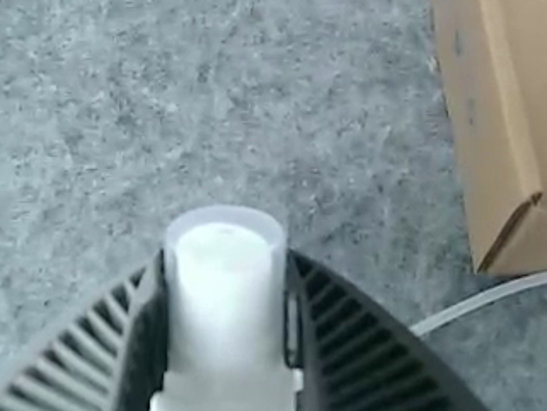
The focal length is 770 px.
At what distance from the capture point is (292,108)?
286 mm

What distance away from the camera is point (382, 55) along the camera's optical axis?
29.7 cm

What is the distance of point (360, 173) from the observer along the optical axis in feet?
0.893

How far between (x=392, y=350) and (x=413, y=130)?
0.179 meters

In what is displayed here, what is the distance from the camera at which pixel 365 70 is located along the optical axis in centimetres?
29.4

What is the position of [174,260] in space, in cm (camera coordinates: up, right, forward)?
(-0.9, -1.7, 12.9)

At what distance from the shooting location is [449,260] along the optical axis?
0.257m

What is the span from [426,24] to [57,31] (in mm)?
149

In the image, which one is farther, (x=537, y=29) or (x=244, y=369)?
(x=537, y=29)

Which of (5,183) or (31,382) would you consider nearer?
(31,382)

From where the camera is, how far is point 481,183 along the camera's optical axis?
0.231 m

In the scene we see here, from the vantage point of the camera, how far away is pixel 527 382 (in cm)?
23.1

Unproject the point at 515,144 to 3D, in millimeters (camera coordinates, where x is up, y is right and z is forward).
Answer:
(16, 62, 197)

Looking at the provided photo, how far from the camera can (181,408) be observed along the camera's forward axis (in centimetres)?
13.6

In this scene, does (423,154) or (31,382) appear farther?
(423,154)

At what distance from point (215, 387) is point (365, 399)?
0.135 ft

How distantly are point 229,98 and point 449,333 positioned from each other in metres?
0.118

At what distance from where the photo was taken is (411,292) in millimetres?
253

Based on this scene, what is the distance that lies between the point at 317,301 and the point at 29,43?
0.742ft

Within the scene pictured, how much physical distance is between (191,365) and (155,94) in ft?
0.578

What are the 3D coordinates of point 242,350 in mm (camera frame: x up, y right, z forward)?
(-25, -5, 133)
